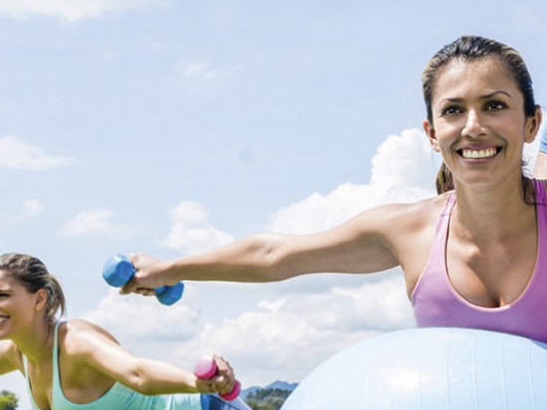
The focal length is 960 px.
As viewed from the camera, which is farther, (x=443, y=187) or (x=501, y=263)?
(x=443, y=187)

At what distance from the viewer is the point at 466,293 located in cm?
360

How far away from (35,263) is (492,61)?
4123mm

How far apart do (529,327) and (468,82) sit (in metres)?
0.94

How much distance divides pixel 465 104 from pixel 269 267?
1.11 m

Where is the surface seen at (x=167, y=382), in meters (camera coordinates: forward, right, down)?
(5.45, -0.59, 1.00)

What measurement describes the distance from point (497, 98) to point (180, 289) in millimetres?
1652

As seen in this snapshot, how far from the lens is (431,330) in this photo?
344cm

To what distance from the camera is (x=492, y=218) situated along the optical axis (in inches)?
142

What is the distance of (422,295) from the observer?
146 inches

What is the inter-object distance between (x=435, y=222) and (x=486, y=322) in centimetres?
49

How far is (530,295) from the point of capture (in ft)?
11.3

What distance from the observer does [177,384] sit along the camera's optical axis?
5.42m

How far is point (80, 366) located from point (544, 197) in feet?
12.0

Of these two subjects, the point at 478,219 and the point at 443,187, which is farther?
the point at 443,187

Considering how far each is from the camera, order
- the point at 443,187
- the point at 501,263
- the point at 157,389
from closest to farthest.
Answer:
the point at 501,263, the point at 443,187, the point at 157,389

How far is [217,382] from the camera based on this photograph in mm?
4870

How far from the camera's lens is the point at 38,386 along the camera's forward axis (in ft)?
21.9

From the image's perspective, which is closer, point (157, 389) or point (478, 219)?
point (478, 219)

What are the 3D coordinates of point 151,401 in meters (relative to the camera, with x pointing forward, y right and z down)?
(6.44, -0.80, 1.30)

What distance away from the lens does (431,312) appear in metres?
3.69

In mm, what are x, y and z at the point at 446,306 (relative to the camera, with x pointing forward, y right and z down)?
(3618, 656, 386)

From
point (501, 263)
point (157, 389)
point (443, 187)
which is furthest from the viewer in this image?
point (157, 389)
